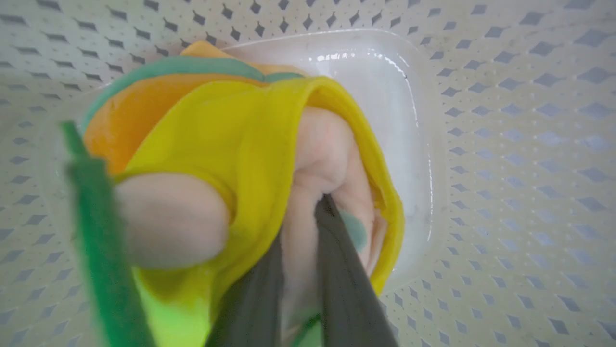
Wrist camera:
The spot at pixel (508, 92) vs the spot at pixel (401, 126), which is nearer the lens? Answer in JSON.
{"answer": "spot at pixel (508, 92)"}
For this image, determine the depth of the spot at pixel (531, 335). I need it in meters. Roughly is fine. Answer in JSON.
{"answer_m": 0.11}
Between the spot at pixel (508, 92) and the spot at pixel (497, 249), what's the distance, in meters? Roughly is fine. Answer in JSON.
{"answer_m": 0.09}
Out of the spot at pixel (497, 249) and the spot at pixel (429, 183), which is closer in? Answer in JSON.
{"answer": "spot at pixel (497, 249)"}
